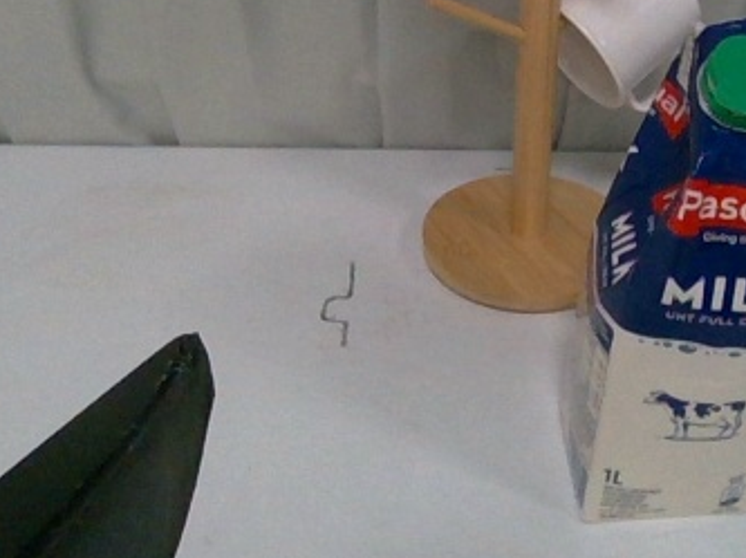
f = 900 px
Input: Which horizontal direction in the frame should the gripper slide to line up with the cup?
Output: Right
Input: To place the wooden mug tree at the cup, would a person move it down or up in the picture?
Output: Up
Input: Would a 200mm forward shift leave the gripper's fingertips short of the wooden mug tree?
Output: Yep
